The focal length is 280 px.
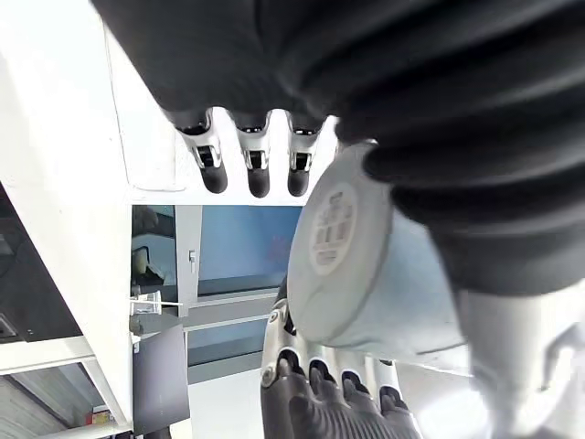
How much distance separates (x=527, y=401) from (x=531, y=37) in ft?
0.34

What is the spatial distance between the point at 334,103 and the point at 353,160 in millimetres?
58

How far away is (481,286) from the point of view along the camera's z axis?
0.218 ft

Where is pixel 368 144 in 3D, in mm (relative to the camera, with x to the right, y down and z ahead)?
(27, -32, 107)

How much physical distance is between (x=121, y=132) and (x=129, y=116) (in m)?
0.05

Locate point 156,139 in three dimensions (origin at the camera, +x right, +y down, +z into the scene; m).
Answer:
(-0.393, -0.241, 0.769)

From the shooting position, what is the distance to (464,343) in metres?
0.09

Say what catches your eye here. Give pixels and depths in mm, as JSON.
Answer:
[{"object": "pale round label", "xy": [332, 230], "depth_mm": 127}]

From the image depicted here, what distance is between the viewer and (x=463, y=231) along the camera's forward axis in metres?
0.06

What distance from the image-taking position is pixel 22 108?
29.7 centimetres

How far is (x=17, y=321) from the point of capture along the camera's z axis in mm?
445

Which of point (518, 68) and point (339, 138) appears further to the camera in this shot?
point (339, 138)

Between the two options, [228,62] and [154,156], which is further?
[154,156]

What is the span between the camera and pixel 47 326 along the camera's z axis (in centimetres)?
46.1

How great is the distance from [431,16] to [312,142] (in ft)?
0.43

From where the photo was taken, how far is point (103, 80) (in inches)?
24.17

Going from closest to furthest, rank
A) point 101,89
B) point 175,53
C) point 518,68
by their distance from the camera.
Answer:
1. point 518,68
2. point 175,53
3. point 101,89

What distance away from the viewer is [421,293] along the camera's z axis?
0.293 ft
